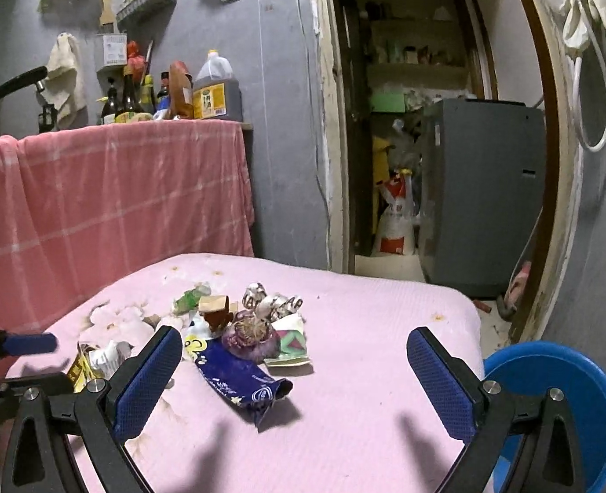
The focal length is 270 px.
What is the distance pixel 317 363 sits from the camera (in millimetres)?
195

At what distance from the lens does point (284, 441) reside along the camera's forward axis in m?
0.127

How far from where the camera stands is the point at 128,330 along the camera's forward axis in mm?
221

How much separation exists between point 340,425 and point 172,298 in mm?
242

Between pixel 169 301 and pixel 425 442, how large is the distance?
291 mm

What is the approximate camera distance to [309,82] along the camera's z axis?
625 mm

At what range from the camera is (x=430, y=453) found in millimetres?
108

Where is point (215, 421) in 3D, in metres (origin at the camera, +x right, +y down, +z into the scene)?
(-0.053, 0.108, 0.135)

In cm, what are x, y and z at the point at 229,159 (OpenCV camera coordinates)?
(-17.7, -21.2, 61.5)

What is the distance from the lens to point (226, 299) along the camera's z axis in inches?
8.32

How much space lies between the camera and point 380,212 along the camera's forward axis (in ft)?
5.255

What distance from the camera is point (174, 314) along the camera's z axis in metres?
0.264

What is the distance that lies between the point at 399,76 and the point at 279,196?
1500 millimetres

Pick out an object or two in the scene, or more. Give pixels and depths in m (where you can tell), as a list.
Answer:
- pink checked cloth [118,190]: 0.347 m
- yellow wrapper [83,366]: 0.128 m
- blue wrapper [241,379]: 0.165 m
- blue stool [575,401]
- table [373,419]: 0.139 m
- grey appliance [483,194]: 0.872 m

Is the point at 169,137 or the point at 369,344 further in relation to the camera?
the point at 169,137

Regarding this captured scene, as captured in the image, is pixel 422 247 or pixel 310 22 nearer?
pixel 310 22

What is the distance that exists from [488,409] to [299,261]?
770 millimetres

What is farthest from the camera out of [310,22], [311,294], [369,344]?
[310,22]
